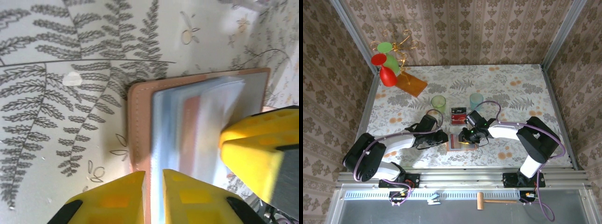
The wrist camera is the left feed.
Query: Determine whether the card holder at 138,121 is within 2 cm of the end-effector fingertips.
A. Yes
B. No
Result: B
